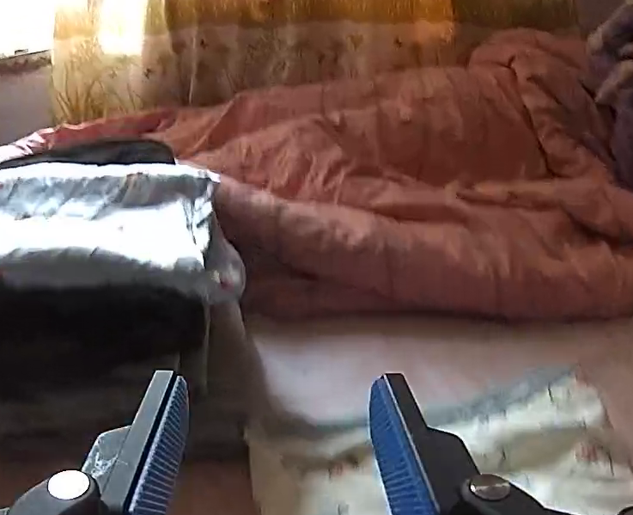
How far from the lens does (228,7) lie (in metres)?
1.239

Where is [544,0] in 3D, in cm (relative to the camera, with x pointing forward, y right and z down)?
(131.6, 68.8, -74.6)

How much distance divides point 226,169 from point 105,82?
687 millimetres

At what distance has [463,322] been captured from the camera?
0.547 meters

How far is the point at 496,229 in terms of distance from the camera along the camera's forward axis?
0.574 meters

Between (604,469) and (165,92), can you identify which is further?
(165,92)

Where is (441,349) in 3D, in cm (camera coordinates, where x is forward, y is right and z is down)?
(50.0, 12.3, 8.9)

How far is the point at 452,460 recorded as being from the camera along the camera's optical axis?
0.281ft

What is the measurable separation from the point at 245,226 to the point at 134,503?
0.499 metres

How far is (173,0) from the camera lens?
3.901 ft

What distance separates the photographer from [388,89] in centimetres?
101.2

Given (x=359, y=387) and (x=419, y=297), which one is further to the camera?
(x=419, y=297)

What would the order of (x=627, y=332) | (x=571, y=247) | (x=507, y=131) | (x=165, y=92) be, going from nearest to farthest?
1. (x=627, y=332)
2. (x=571, y=247)
3. (x=507, y=131)
4. (x=165, y=92)

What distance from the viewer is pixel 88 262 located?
1.070 ft

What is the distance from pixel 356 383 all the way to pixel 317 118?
48.5 centimetres

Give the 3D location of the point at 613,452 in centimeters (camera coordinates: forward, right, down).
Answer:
(31.8, 21.7, 14.0)

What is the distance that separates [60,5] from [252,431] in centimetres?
125.1

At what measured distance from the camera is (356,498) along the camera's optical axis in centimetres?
31.5

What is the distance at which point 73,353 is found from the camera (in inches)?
12.49

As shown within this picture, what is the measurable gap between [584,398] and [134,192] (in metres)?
0.395

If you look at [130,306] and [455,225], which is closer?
[130,306]

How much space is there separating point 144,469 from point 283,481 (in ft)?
0.868

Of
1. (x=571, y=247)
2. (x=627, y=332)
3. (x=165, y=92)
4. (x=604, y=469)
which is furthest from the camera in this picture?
(x=165, y=92)
